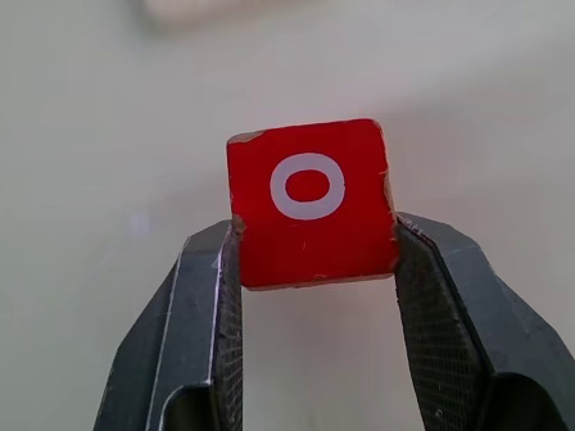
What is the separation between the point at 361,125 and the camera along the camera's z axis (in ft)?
0.344

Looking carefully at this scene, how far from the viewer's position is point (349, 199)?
10.1cm

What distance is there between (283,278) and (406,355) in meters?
0.032

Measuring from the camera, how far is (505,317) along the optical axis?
0.066 meters

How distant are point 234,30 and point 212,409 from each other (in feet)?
0.395

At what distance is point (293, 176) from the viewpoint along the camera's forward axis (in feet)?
0.338

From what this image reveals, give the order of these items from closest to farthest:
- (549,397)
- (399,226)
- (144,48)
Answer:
(549,397) → (399,226) → (144,48)

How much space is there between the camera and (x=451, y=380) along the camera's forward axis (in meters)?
0.069

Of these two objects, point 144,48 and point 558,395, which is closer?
point 558,395

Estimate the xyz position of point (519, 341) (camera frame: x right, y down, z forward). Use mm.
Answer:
(28, 15, 63)

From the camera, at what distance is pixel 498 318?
6.5 centimetres

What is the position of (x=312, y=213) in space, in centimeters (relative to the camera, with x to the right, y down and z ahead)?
(0.5, 0.0, 10.0)

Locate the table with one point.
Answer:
(21, 289)

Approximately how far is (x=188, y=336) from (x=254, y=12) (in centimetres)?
11.7

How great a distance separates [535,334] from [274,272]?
4.7 centimetres

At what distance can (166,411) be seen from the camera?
0.058 m

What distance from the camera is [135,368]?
6.2 cm

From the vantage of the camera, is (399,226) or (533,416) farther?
(399,226)
